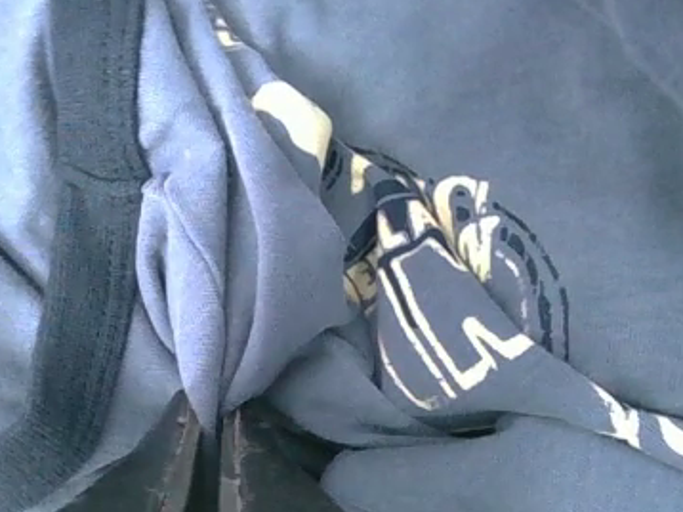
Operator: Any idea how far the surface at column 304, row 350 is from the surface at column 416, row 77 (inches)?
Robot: The Euclidean distance from the surface at column 304, row 350 to the surface at column 416, row 77 measures 2.1 inches.
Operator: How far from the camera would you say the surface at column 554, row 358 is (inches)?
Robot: In this image, the depth of the surface at column 554, row 358 is roughly 5.2 inches.
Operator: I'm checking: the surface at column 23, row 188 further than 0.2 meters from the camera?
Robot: No
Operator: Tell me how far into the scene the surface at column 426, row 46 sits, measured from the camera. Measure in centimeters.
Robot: The distance between the lens and the surface at column 426, row 46 is 14.0 centimeters.
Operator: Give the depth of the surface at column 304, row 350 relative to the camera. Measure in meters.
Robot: From the lens, the surface at column 304, row 350 is about 0.134 meters away.
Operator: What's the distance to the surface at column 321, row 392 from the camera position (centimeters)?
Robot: The camera sees the surface at column 321, row 392 at a depth of 13.2 centimeters.
